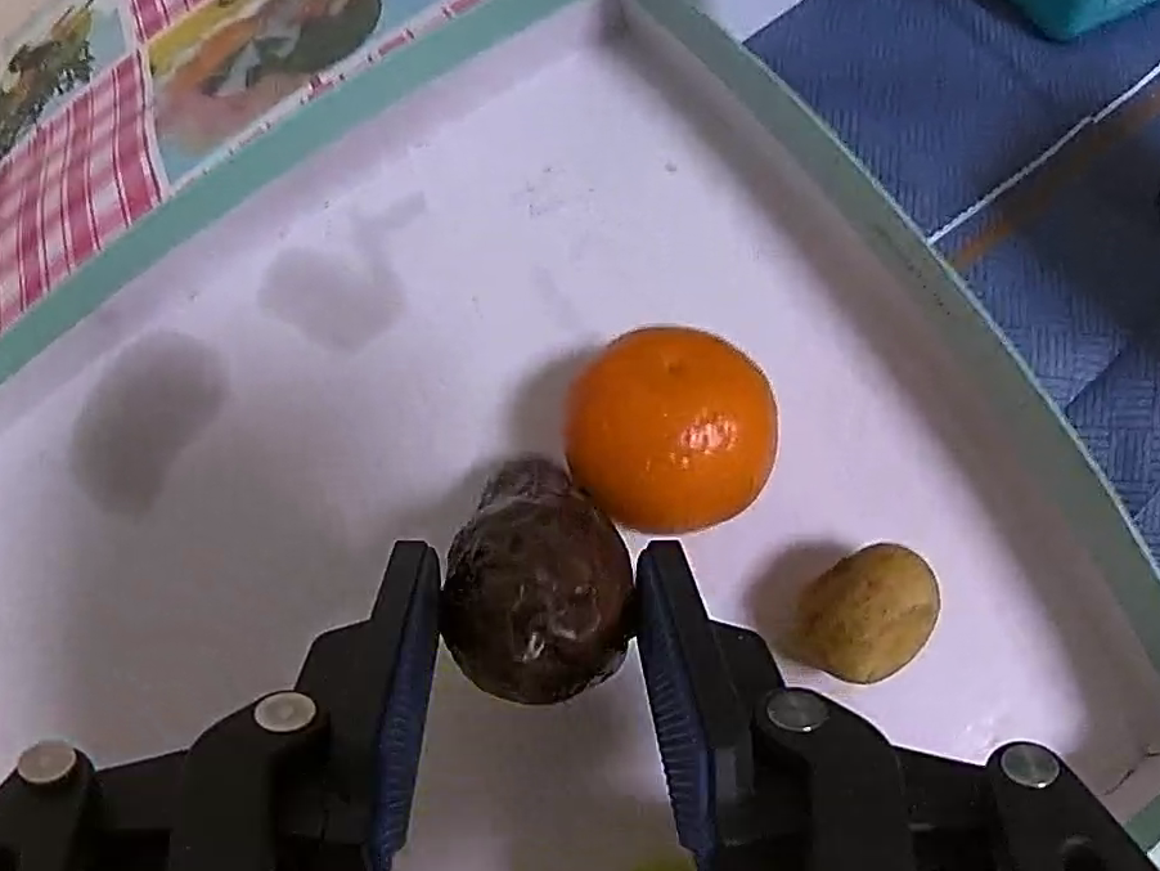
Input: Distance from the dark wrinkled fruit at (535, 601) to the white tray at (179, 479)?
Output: 121 mm
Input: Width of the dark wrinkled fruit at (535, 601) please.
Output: 32 mm
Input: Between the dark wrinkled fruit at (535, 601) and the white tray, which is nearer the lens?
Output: The dark wrinkled fruit
